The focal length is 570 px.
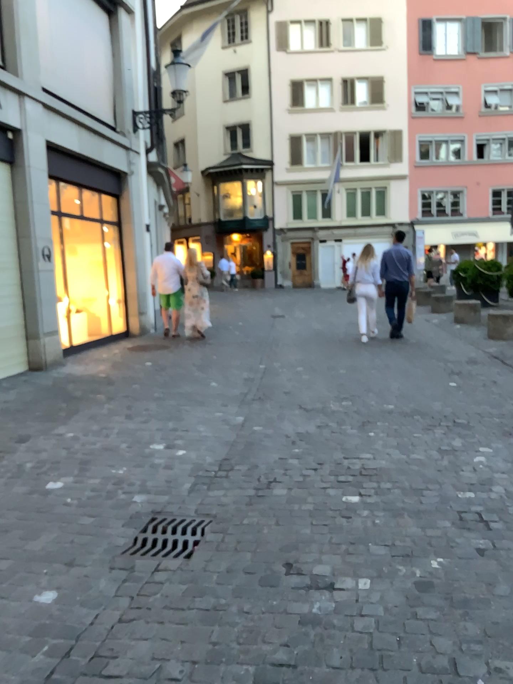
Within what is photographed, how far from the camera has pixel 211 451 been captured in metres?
4.28

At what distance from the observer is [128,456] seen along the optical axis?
4180 millimetres

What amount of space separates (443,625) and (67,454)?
297 centimetres

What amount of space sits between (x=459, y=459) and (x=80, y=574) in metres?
2.46

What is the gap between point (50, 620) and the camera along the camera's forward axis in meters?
2.28

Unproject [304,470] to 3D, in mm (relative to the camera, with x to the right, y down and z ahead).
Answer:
(325, 896, 3793)

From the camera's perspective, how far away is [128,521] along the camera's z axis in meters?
3.16

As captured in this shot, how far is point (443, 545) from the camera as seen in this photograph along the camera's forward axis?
2693mm

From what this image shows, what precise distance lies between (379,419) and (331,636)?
287cm

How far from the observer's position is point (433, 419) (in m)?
4.73

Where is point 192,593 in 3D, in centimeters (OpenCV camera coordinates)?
(-27, 109, 242)

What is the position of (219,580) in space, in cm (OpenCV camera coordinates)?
(-16, 107, 252)

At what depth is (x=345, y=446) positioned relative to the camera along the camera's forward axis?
166 inches

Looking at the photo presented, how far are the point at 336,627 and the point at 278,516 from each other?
104cm

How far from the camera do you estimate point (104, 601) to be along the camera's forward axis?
2396 millimetres

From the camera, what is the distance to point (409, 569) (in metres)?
2.50
